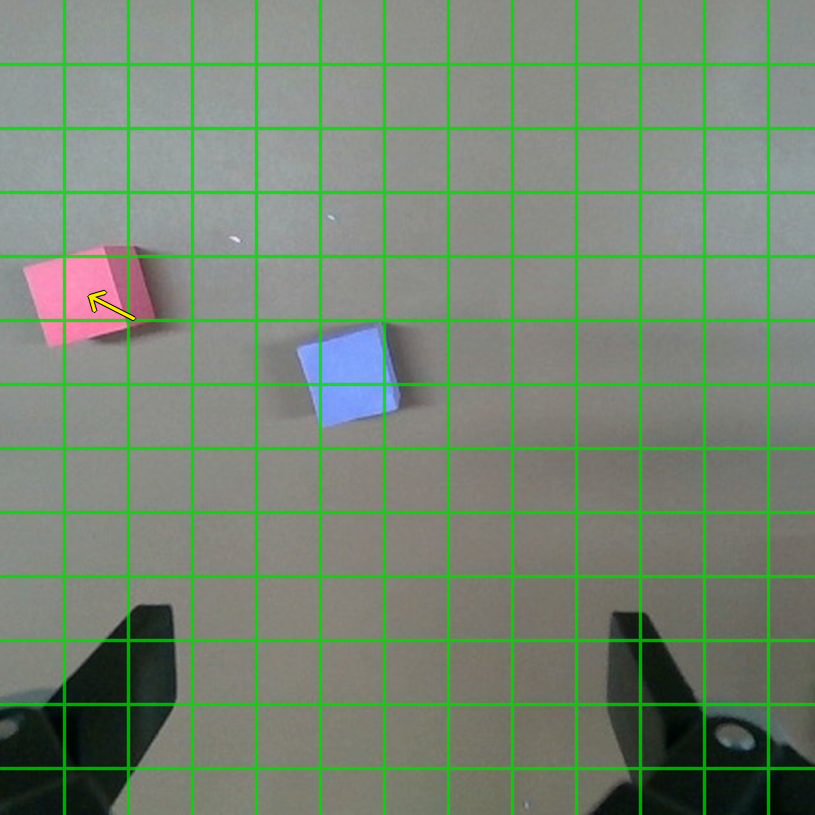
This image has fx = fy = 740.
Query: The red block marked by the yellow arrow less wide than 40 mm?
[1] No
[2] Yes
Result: 1
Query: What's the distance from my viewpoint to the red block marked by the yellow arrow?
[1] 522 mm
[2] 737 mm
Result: 1
